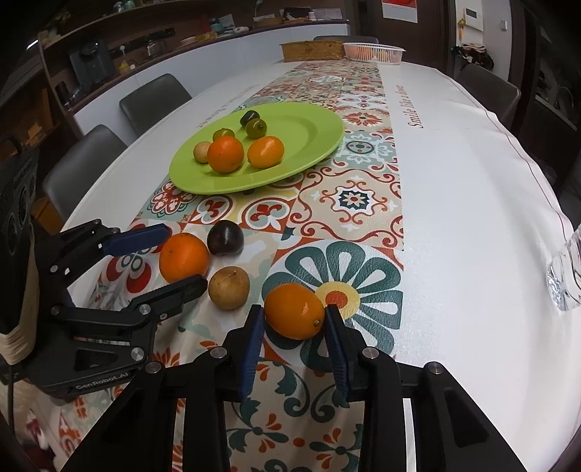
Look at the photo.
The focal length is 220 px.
The spot at pixel column 129, row 279 or the spot at pixel column 370, row 380, farther from camera?
Answer: the spot at pixel column 129, row 279
Distance, the spot at pixel column 234, row 164 to the spot at pixel column 370, row 380?
Answer: approx. 21.6 cm
how far between the spot at pixel column 202, row 68 and the spot at pixel column 281, row 88
Answer: approx. 116.6 cm
Depth of the spot at pixel column 448, row 249 from the viewer?
Answer: approx. 14.5 cm
